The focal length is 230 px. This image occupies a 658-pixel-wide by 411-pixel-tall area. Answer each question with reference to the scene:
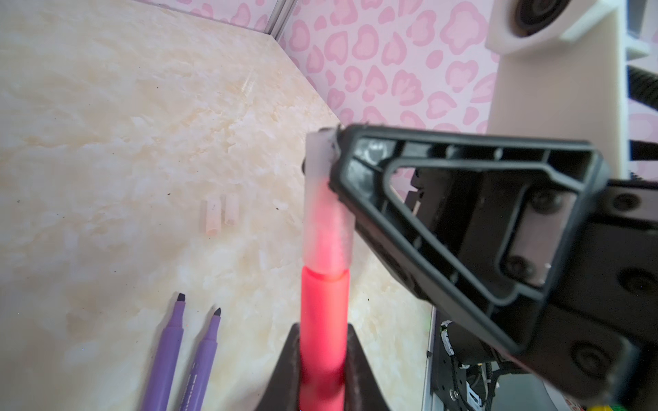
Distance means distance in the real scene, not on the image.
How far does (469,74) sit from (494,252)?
1.981ft

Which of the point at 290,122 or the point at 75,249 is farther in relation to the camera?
the point at 290,122

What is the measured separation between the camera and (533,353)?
0.231 ft

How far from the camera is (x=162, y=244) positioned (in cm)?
21.8

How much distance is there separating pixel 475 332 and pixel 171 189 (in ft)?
0.917

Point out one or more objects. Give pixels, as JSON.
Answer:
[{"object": "clear cap", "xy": [325, 220]}, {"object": "pink-red pen", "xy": [323, 312]}]

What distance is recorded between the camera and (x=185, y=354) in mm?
189

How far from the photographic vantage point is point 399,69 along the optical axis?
578 millimetres

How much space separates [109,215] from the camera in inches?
8.04

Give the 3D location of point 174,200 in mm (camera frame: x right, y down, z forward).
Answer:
(-156, -4, 246)

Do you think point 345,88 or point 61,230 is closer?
point 61,230

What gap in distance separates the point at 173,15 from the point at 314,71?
0.363 m

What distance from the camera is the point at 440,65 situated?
0.540 meters

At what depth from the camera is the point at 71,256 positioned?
17.6 cm

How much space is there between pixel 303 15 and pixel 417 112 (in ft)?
1.292

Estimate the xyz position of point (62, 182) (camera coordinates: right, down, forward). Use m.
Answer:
(-0.219, -0.018, 0.195)

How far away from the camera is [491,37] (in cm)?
10.7

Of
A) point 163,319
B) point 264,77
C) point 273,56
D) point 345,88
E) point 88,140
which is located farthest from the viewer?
point 345,88
